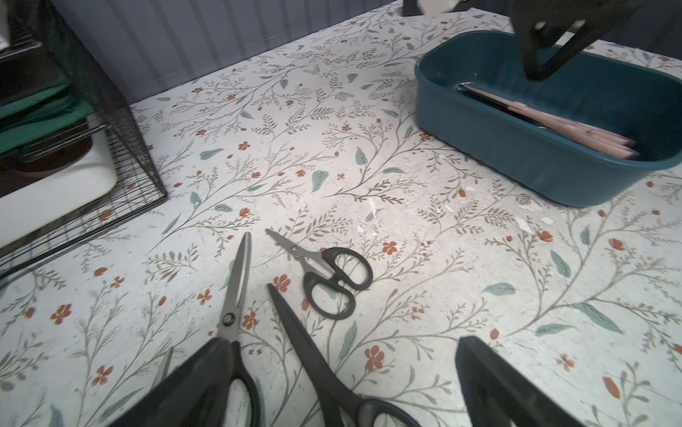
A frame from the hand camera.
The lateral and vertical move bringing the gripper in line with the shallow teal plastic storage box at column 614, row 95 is 30.3 cm right and 7.8 cm up.
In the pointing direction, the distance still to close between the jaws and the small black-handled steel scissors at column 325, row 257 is 11.6 cm.
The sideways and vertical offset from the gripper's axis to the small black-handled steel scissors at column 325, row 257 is 1.4 cm left and 4.5 cm down.
